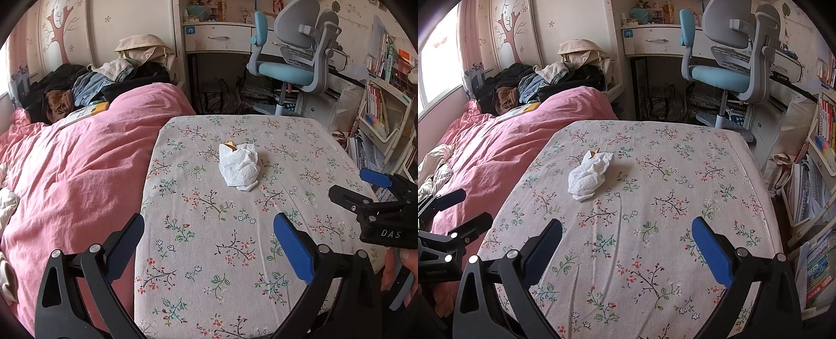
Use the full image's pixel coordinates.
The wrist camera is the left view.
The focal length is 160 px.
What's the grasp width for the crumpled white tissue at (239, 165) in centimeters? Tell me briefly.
It's about 7.3 cm across.

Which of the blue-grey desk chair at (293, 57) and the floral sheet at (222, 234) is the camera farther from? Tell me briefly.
The blue-grey desk chair is the more distant one.

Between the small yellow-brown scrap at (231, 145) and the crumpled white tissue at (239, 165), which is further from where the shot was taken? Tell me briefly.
The small yellow-brown scrap is further away.

